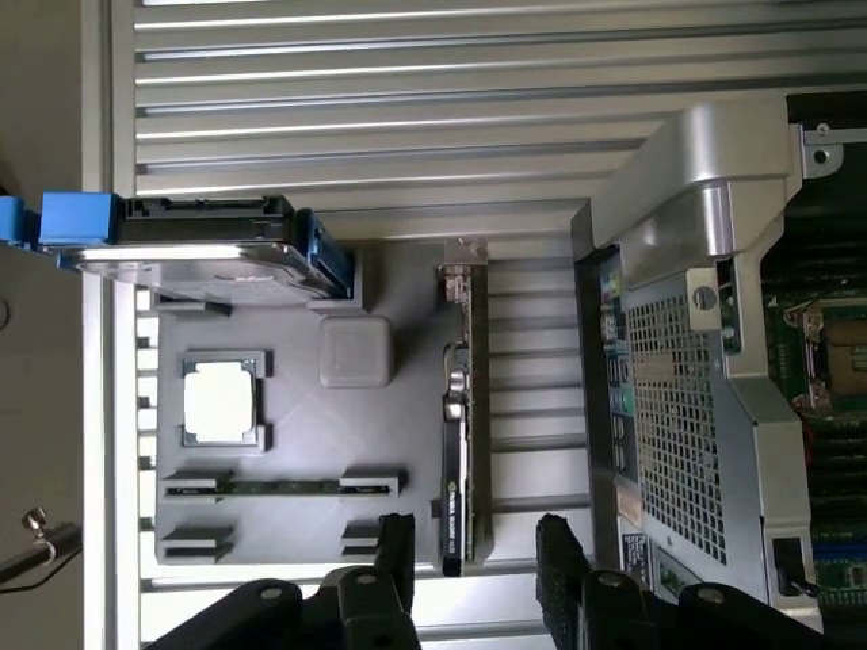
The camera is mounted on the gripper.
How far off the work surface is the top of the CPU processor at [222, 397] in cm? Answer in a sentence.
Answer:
The top of the CPU processor at [222, 397] is 2.5 cm above the work surface.
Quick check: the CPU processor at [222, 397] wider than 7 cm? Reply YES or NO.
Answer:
NO.
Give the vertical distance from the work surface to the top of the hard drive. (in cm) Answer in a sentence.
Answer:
The top of the hard drive is 16.1 cm above the work surface.
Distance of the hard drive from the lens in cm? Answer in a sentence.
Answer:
The range from the camera to the hard drive is 20.9 cm.
